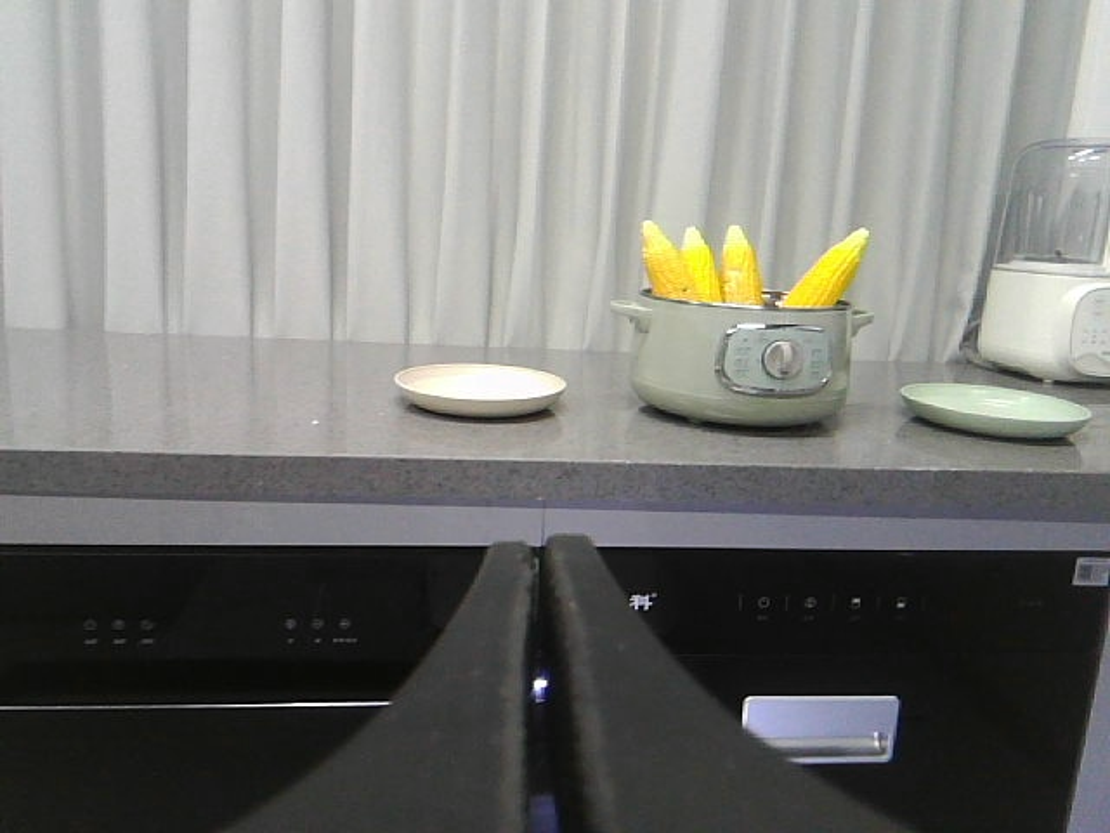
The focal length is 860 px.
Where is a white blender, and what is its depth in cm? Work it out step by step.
Position in the image: (1046, 304)
Opposite edges: (1044, 143), (1044, 379)
Span in the image = 379 - 143 = 236 px
Real span ≈ 35.9 cm
Depth = focal length * real span / span in the image = 860 * 35.9 / 236 = 130.8 cm
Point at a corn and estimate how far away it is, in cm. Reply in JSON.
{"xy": [822, 285], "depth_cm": 96.0}
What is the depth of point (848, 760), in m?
0.880
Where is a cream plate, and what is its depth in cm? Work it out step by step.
Position in the image: (444, 389)
Opposite edges: (397, 384), (558, 395)
Span in the image = sqrt((558 - 397)^2 + (395 - 384)^2) = 161 px
Real span ≈ 17.4 cm
Depth = focal length * real span / span in the image = 860 * 17.4 / 161 = 92.9 cm
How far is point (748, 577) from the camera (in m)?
0.829
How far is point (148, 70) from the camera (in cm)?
128.9
